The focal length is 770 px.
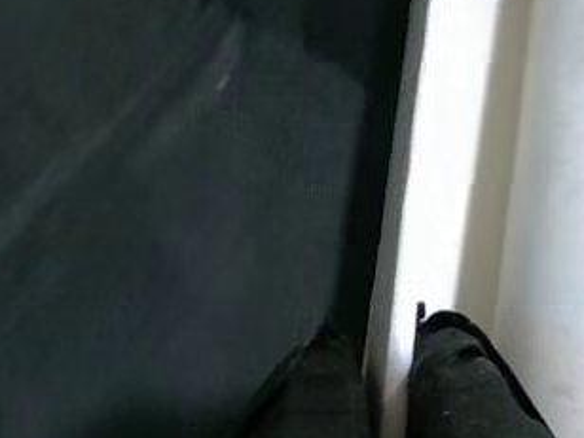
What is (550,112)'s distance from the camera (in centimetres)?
11.7

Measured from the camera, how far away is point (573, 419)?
0.312 ft

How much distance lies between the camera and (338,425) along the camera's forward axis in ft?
0.237

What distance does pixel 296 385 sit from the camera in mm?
78

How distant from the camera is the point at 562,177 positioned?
0.111 meters

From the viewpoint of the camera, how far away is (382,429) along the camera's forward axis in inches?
3.26

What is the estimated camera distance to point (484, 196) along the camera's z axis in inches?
4.54

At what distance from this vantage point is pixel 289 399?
0.076m

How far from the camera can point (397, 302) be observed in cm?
8.9
